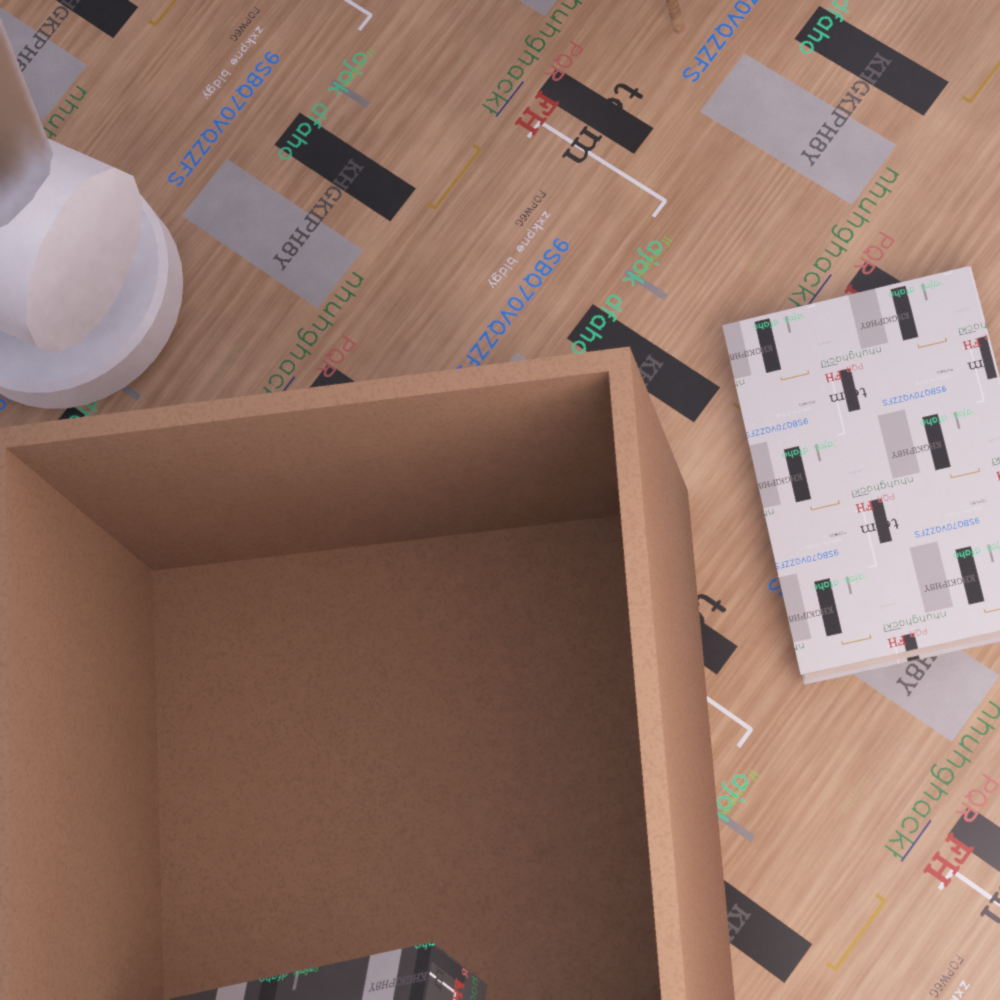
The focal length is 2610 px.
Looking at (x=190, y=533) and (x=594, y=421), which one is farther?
(x=190, y=533)

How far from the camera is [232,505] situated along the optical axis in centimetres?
130.0

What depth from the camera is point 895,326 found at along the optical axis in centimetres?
134.0

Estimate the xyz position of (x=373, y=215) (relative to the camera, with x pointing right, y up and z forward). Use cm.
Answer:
(-7.0, 15.7, 143.9)

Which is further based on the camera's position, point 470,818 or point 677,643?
point 470,818

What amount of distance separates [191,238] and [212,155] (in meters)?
0.051

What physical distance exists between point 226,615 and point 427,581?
110mm

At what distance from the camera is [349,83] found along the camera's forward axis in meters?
1.465

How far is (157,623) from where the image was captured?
1.391 m

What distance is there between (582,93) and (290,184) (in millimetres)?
170

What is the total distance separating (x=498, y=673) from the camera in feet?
4.422

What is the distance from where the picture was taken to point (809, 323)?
4.427ft

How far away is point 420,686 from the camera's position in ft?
4.441

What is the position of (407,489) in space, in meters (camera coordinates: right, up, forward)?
(-0.046, 0.005, 1.294)

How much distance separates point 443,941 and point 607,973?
0.085 m

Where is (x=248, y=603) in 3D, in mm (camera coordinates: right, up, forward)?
(-133, -55, 1384)

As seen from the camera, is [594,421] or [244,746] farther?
[244,746]

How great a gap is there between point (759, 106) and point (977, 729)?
36.1 cm

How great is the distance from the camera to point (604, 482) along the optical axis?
1.305 meters

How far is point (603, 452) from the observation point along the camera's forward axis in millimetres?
1260

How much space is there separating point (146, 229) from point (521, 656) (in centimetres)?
31.5
